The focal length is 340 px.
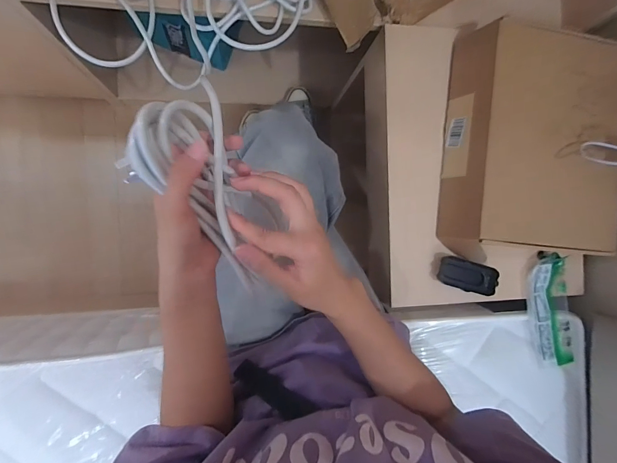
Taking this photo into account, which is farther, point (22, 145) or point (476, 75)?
point (22, 145)

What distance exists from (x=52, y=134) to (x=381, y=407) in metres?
1.03

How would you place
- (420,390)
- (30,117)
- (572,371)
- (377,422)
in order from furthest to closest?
(30,117)
(572,371)
(420,390)
(377,422)

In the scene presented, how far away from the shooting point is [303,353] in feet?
1.36

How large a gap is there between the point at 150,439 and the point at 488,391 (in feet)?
1.86

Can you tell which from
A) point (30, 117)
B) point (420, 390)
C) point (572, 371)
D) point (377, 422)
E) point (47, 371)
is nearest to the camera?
point (377, 422)

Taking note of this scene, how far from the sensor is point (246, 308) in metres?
0.46

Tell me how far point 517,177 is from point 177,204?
22.21 inches

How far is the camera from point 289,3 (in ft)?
1.80

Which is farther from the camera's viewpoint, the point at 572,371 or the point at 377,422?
the point at 572,371

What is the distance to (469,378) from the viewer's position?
0.61m

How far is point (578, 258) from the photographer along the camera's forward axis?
0.65 m

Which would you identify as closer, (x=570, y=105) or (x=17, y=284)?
(x=570, y=105)

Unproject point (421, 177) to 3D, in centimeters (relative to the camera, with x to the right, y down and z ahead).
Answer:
(20.1, -9.6, 60.1)

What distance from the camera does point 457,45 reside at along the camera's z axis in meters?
0.59

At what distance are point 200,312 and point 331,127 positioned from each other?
2.636 feet

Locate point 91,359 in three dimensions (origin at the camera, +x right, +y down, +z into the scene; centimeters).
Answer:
(-33.7, 20.0, 52.6)

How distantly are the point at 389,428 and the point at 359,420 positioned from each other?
1.25 inches

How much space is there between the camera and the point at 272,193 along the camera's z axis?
0.29m

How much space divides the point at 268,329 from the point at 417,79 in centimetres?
49.9

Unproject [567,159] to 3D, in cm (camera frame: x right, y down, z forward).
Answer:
(42.1, -11.8, 55.0)

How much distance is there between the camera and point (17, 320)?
674mm

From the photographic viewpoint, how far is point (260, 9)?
1.827 feet
